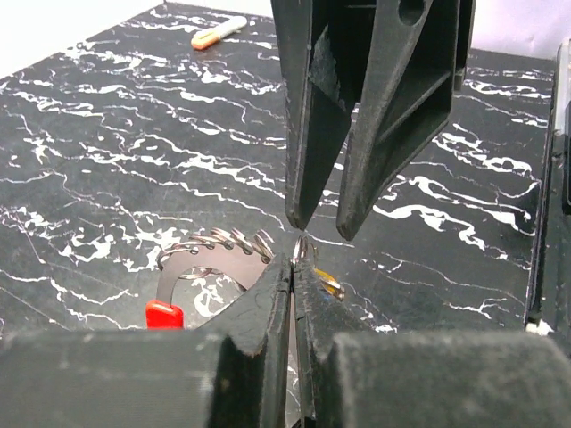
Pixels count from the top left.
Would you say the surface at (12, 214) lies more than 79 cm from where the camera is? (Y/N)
N
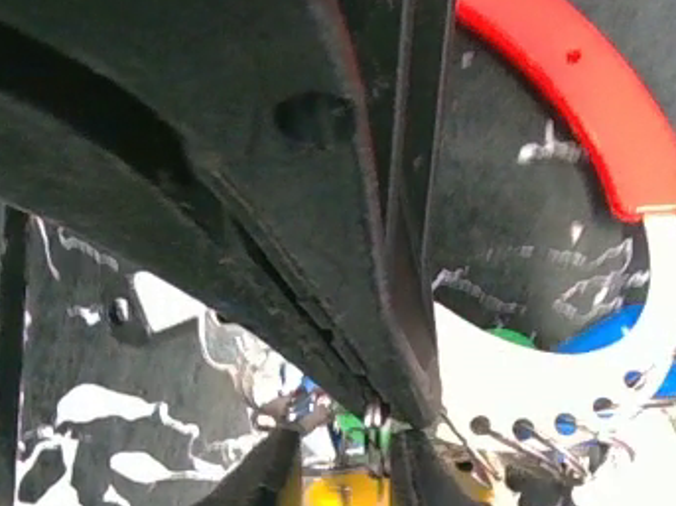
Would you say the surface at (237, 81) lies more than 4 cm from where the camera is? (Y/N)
Y
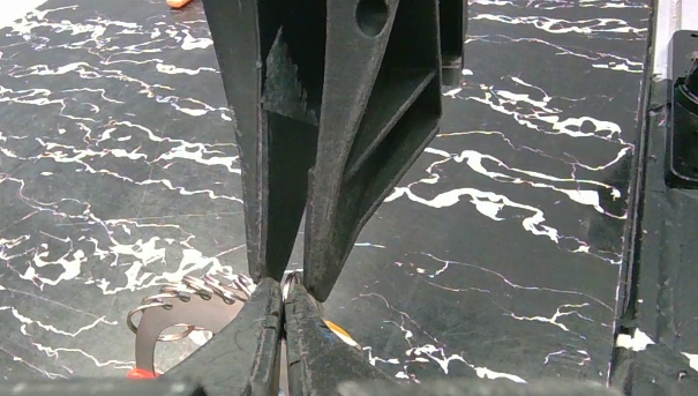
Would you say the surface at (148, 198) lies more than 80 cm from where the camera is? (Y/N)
N
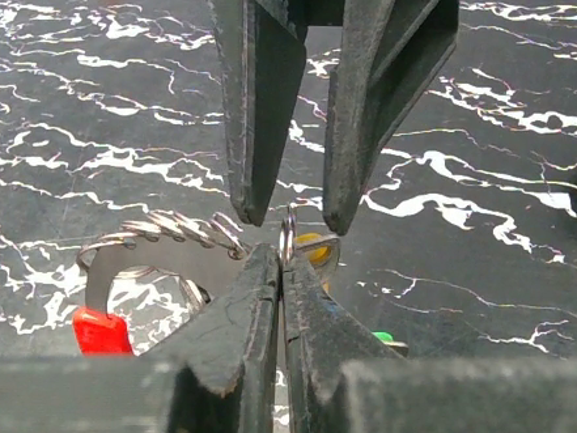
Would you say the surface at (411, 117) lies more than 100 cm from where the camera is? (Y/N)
N
